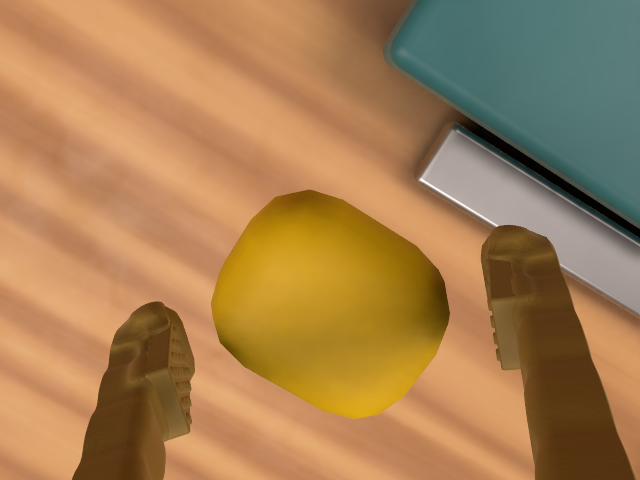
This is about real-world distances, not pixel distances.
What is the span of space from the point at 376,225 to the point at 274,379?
0.047m

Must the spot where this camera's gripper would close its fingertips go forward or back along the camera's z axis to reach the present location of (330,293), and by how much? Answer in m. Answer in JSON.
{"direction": "back", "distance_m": 0.032}

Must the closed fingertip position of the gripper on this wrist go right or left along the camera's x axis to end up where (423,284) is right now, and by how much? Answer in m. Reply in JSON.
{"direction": "right", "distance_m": 0.022}

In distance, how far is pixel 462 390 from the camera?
1.134ft

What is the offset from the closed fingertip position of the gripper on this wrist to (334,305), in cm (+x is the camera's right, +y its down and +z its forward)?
(0.0, -0.3, -3.1)

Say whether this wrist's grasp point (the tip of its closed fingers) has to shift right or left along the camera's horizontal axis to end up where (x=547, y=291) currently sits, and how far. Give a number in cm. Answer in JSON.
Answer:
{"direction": "right", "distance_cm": 4.5}

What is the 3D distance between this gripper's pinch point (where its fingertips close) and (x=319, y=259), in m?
0.035

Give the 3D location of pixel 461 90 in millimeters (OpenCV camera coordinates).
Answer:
(59, -62, 250)

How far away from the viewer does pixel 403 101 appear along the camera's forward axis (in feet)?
0.985

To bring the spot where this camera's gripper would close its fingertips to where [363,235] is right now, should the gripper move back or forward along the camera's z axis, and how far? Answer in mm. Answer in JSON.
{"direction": "back", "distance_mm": 25}

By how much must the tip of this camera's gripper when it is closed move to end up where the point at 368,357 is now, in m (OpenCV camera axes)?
(0.008, 0.010, -0.028)

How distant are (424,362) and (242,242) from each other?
0.055m

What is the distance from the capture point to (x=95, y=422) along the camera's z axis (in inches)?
4.81

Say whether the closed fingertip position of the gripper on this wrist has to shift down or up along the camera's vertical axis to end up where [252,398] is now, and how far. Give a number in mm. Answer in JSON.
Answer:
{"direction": "down", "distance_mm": 73}

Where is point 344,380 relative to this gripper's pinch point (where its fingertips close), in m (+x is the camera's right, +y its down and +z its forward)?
(0.002, 0.016, -0.025)

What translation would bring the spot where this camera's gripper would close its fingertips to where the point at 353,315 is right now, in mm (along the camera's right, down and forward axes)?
(4, -1, -30)

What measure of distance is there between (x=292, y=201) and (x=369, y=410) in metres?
0.057

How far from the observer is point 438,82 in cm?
25.0

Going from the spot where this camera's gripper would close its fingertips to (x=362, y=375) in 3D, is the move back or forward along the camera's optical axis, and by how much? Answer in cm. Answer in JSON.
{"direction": "back", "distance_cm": 2.6}

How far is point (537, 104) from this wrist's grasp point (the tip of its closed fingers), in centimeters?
13.9
